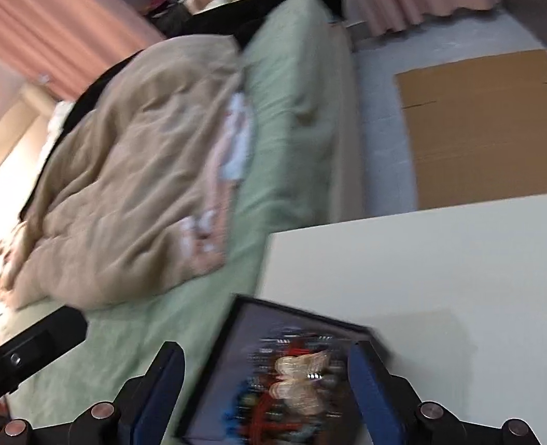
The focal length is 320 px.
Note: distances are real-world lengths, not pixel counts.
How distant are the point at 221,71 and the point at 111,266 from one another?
1.415ft

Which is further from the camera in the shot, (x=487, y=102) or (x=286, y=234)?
(x=487, y=102)

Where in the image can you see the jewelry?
(291,402)

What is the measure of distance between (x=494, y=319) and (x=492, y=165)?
719 millimetres

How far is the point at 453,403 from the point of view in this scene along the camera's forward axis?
5.95 inches

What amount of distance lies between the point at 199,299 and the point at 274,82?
0.426 m

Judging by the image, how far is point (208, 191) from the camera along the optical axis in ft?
1.307

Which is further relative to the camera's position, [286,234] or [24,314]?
[24,314]

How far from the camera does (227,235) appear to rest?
1.206 feet

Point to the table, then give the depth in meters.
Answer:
(519, 272), 0.170 meters

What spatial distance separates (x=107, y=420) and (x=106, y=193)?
20.39 inches

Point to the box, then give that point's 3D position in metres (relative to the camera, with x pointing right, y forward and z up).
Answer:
[208, 402], at (-0.046, 0.197, -0.126)

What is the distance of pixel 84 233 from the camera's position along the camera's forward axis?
45.2cm

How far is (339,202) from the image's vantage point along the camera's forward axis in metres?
0.559

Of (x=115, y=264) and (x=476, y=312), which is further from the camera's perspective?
(x=115, y=264)

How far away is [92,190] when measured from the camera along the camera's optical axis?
60.9cm

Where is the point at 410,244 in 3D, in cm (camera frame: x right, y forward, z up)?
(10.7, 23.3, -1.5)

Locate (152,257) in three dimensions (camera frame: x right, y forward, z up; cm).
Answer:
(-14.1, 35.2, -3.9)

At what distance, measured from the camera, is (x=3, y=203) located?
4.860 ft

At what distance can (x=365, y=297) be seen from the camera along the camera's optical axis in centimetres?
22.9
